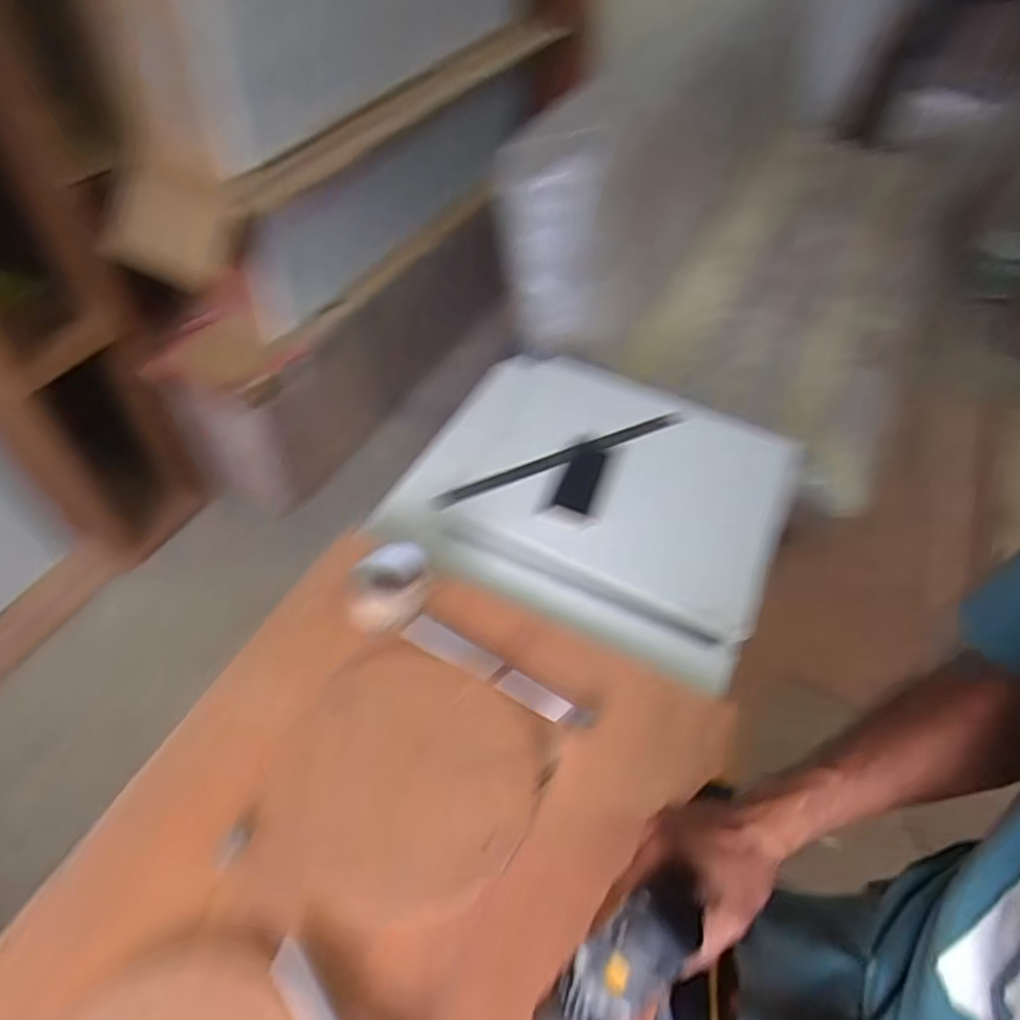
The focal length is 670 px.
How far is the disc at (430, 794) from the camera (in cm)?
69.2
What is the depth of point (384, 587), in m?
0.794
